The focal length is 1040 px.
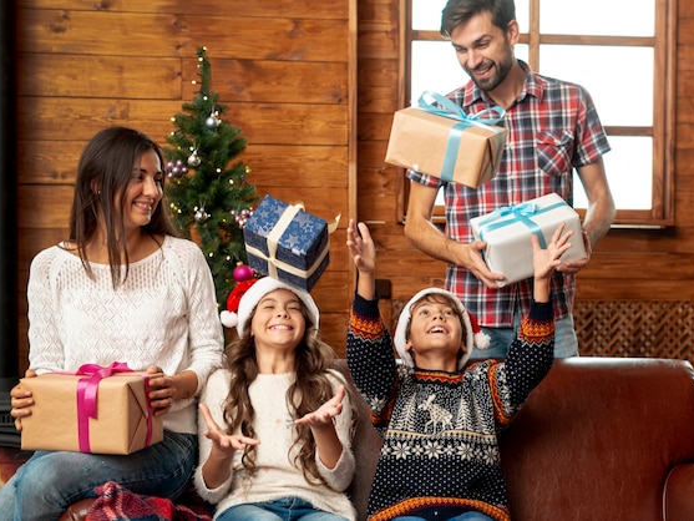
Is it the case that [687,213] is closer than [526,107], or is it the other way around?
[526,107]

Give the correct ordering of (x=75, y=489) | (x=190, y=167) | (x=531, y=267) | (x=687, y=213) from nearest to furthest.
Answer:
1. (x=75, y=489)
2. (x=531, y=267)
3. (x=190, y=167)
4. (x=687, y=213)

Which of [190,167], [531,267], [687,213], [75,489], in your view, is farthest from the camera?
[687,213]

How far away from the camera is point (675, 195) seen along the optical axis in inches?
173

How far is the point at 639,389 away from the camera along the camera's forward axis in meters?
2.39

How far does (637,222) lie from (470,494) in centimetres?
246

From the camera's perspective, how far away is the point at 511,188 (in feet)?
8.77

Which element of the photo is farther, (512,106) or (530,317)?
(512,106)

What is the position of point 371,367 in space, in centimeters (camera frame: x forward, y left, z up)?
(221, -5, -23)

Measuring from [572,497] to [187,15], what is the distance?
8.46 feet

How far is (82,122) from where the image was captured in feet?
13.2

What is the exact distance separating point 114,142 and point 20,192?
1883mm

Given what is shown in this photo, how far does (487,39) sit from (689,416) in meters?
1.03

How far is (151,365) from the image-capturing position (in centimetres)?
222

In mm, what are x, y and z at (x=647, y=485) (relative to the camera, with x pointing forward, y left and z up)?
(2300, -663, -496)

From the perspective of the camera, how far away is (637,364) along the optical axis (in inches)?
95.9

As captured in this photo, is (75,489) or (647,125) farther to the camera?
(647,125)

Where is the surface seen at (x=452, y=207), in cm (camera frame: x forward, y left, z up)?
(273, -28, 14)

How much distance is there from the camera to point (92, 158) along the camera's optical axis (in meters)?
2.30

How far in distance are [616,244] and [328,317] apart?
49.1 inches

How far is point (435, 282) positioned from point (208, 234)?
1.07m

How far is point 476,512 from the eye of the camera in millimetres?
2129

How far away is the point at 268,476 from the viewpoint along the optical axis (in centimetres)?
224
